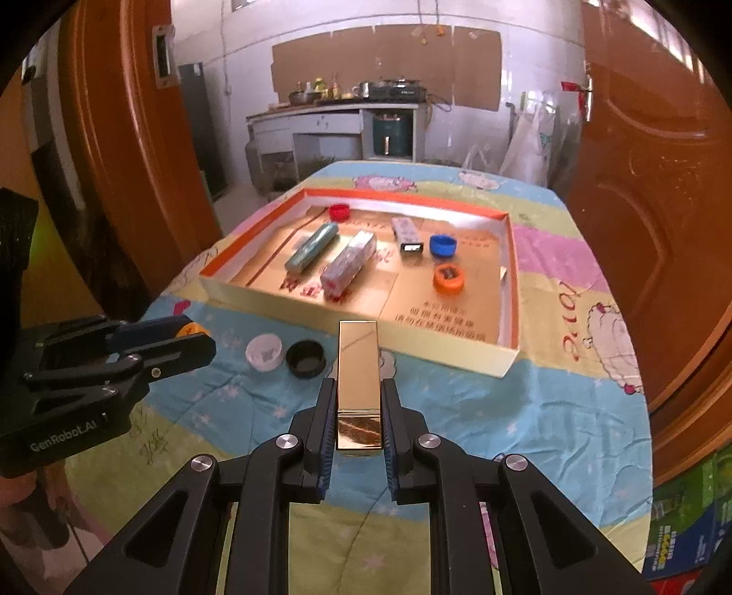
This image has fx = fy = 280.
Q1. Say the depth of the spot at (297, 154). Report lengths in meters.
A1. 1.74m

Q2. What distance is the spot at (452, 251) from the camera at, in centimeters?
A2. 28cm

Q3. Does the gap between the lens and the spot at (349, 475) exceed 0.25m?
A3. No

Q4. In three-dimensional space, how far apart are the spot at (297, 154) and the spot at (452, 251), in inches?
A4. 74in

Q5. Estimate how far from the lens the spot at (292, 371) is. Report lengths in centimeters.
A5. 20cm

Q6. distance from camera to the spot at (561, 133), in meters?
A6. 1.02m

